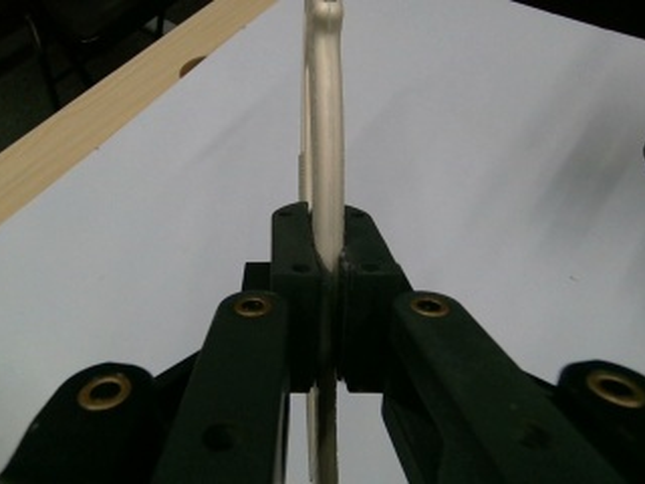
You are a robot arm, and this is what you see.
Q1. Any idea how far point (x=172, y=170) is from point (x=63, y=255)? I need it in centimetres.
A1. 10.9cm

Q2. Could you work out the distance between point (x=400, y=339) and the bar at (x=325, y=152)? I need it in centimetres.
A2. 3.9cm

